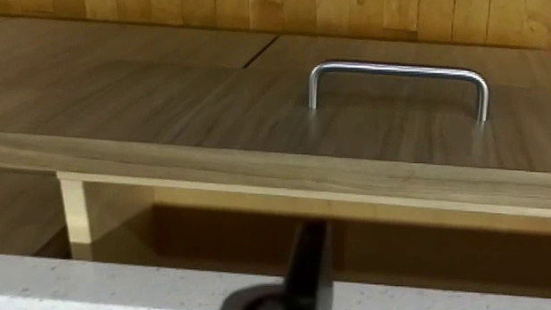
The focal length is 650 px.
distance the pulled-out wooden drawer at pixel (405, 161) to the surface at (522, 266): 17.7 cm.
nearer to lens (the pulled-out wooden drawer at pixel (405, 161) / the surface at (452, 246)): The pulled-out wooden drawer at pixel (405, 161).
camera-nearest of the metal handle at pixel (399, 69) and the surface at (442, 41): The metal handle at pixel (399, 69).
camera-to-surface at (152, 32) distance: 104.2 cm.
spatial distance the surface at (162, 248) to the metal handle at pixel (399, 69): 22.9 cm.
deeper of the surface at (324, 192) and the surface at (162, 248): The surface at (162, 248).
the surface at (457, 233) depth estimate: 44.0 cm.
